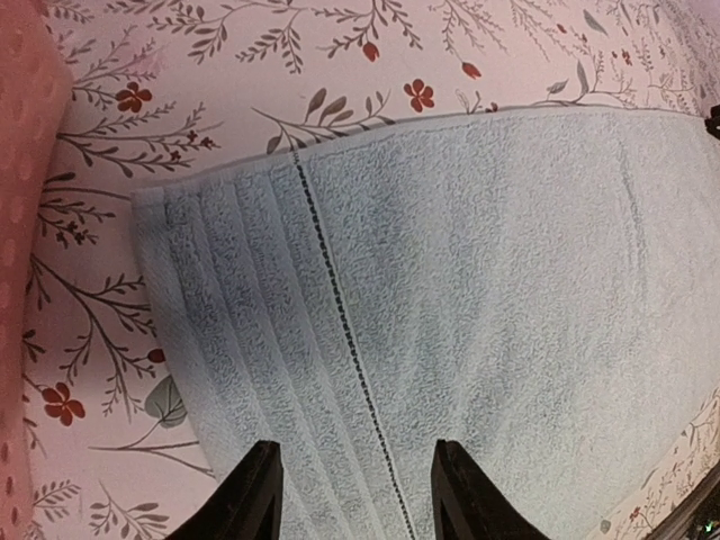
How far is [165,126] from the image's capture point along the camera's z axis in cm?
13.1

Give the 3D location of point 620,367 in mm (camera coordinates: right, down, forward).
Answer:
(182, 71, 215)

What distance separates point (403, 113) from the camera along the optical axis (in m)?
0.165

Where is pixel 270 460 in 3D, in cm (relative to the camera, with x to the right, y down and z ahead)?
(-2.1, 4.9, 8.6)

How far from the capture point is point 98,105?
12.2cm

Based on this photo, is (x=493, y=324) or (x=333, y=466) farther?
(x=493, y=324)

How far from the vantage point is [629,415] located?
22.2 cm

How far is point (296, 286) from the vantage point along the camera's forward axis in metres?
0.148

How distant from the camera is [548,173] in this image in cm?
19.4

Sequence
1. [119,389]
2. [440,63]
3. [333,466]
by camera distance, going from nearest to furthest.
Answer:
[119,389] → [333,466] → [440,63]

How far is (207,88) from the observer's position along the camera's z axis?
0.449ft

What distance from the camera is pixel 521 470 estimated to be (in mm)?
185

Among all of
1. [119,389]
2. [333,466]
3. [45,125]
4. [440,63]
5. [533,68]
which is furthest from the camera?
[533,68]

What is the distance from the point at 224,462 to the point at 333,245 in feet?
0.329

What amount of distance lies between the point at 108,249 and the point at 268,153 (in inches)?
2.87

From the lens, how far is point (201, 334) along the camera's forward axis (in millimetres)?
135

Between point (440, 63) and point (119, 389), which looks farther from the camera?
point (440, 63)

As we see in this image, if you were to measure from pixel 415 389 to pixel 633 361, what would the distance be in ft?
0.607

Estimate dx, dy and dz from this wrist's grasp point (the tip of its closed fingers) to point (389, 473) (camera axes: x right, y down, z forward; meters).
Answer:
(0.015, 0.044, 0.065)

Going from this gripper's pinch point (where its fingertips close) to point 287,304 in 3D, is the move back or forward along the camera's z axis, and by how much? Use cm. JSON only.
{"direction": "forward", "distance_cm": 5.3}

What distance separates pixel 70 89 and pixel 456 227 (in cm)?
18.0

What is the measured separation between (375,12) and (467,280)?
13.9 cm

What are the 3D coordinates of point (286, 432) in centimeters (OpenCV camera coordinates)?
(-2.8, 6.8, 14.4)

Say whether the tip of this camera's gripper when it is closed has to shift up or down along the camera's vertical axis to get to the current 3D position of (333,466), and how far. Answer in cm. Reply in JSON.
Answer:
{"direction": "down", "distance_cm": 3.5}

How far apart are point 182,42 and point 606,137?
10.28 inches

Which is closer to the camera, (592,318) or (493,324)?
(493,324)

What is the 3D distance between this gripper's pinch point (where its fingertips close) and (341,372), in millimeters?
60
